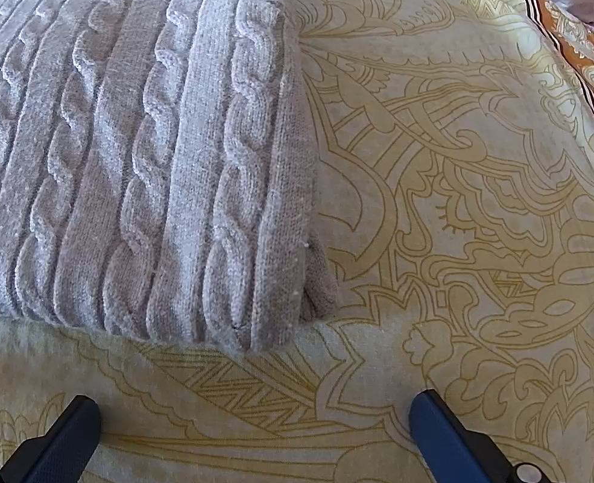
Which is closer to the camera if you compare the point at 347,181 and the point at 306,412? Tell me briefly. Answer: Going with the point at 306,412.
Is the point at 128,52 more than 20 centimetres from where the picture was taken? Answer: No.
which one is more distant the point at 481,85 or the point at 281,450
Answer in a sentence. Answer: I'd go with the point at 481,85.
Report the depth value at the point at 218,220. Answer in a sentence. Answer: It's about 7.9 centimetres away.
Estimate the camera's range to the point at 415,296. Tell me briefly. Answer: Somewhere near 11.7 centimetres.
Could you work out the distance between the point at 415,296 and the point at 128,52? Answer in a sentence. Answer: It comes to 11.8 centimetres.
